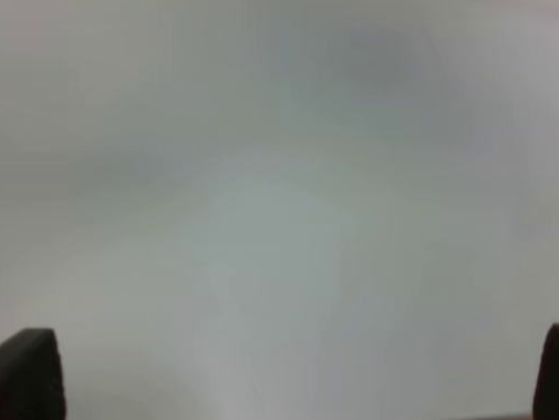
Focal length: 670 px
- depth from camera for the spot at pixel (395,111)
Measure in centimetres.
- 40.6 centimetres
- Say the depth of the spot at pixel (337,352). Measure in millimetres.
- 369 millimetres
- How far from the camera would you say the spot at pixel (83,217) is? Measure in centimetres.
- 37.9 centimetres
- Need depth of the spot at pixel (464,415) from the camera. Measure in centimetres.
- 36.7 centimetres
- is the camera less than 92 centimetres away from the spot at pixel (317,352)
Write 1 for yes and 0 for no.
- 1
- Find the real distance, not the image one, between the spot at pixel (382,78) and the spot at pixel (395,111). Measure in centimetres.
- 2.3 centimetres
